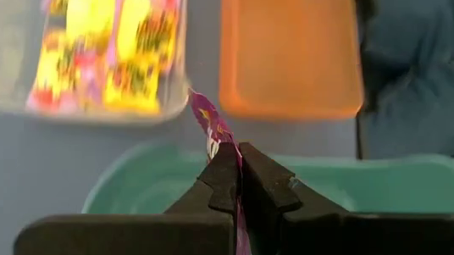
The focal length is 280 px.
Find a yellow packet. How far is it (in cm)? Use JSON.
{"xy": [130, 94], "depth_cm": 23.8}
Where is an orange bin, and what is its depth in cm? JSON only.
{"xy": [290, 70], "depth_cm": 32.4}
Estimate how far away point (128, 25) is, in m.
0.23
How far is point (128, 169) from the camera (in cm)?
25.7
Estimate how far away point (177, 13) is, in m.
0.26
